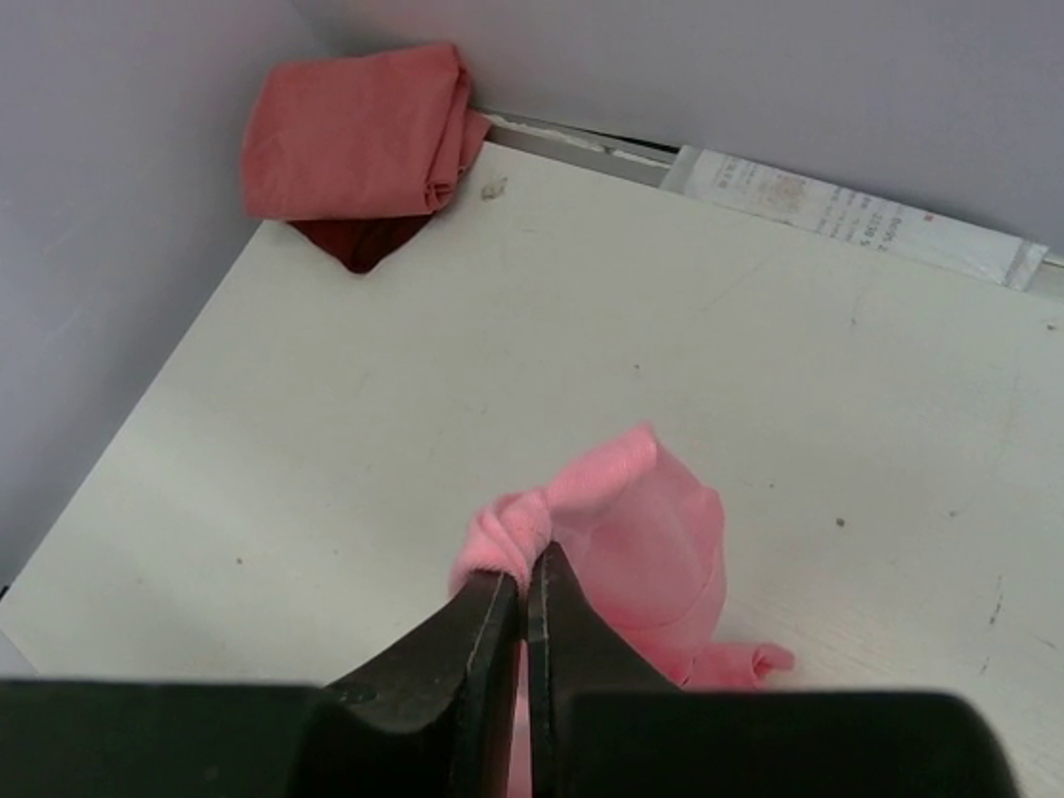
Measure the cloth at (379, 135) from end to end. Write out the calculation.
Physical size ≈ 25.2 cm
Edge pixels: (241, 154), (486, 122)
Apparent size = √((486 - 241)² + (154 - 122)²) = 247 px
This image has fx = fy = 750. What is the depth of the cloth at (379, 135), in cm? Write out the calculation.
Distance = focal length · physical size / apparent size = 750 · 25.2 / 247 = 76.5 cm
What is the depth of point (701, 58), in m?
0.594
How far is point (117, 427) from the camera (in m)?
0.864
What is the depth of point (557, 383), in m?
0.652
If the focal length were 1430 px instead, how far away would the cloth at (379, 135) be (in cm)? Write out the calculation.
Distance = focal length · physical size / apparent size = 1430 · 25.2 / 247 = 145.9 cm
